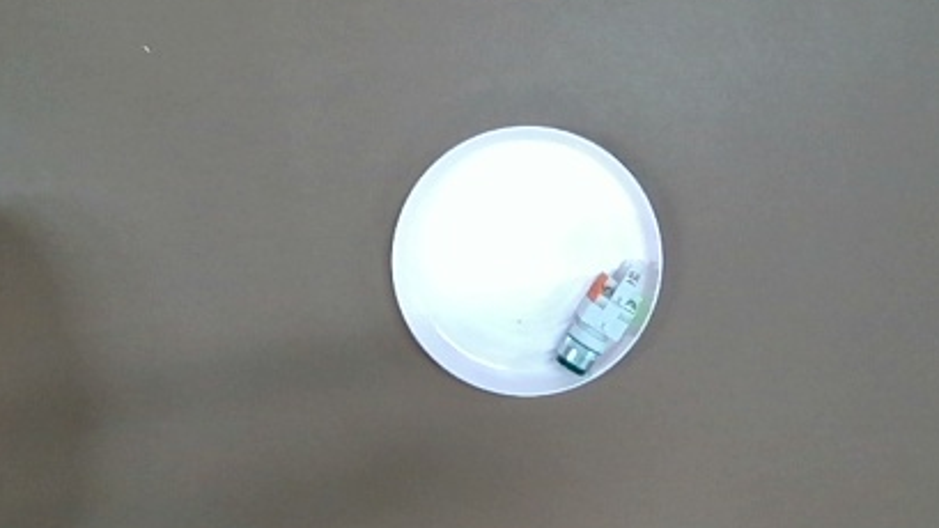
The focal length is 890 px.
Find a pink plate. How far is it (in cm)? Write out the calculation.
Position in the image: (497, 242)
Edge pixels: (391, 261), (664, 261)
Size in pixels = 664 - 391 = 273 px
True size ~ 18.8 cm
Depth = focal length * true size / size in pixels = 890 * 18.8 / 273 = 61.3 cm
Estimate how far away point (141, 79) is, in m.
0.61
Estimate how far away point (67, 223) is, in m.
0.63
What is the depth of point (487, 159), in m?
0.61
